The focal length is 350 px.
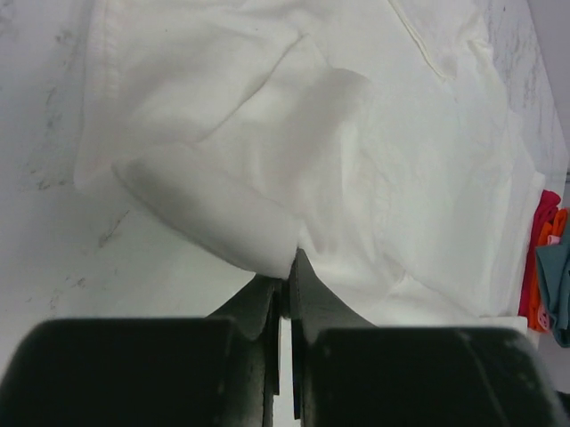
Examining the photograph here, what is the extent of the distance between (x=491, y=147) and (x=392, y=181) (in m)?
0.241

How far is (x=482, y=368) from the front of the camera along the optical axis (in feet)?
0.101

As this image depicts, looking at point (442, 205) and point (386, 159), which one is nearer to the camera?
point (386, 159)

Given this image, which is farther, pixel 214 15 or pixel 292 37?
pixel 292 37

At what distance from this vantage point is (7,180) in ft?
0.415

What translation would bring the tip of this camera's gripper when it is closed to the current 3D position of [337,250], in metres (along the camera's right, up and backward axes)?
(0.034, -0.006, -0.092)

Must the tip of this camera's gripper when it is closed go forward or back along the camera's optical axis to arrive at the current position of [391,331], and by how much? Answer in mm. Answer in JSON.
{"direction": "back", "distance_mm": 116}

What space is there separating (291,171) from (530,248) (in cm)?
55.6

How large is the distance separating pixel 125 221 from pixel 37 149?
0.043 metres

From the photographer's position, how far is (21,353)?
33mm

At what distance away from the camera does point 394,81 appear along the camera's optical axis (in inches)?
11.50

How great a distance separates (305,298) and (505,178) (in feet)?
1.675

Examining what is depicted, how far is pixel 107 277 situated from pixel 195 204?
0.173 ft

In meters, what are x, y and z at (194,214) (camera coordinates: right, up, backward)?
(-0.038, 0.000, -0.141)

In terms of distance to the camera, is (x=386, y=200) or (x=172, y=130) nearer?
(x=172, y=130)

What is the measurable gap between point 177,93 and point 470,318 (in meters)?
0.442

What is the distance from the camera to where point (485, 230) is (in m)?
0.459

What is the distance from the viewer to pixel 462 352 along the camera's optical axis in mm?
32

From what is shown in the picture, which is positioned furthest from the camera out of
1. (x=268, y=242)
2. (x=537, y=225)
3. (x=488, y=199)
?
(x=537, y=225)

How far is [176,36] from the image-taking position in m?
0.166

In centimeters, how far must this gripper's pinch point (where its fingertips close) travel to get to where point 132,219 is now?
7.2

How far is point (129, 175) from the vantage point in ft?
0.483

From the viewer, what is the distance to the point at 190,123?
0.171m

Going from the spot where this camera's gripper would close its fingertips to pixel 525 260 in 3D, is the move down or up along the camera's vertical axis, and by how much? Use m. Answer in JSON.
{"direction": "down", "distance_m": 0.058}

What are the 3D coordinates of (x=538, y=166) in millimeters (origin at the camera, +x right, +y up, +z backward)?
(449, 87, -624)

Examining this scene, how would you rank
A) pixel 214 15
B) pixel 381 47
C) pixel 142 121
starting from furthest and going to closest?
1. pixel 381 47
2. pixel 214 15
3. pixel 142 121

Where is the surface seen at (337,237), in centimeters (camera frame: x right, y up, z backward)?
(3.3, -1.5, -24.1)
